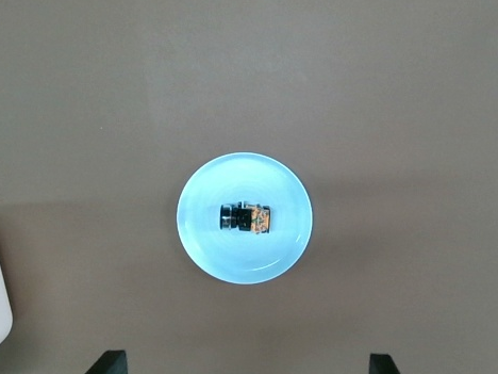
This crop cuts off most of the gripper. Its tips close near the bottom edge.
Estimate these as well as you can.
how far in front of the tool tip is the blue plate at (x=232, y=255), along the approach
41.9 centimeters
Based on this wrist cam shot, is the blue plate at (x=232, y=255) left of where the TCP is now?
Yes
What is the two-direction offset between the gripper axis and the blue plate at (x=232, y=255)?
Left 5.2 centimeters, down 4.8 centimeters
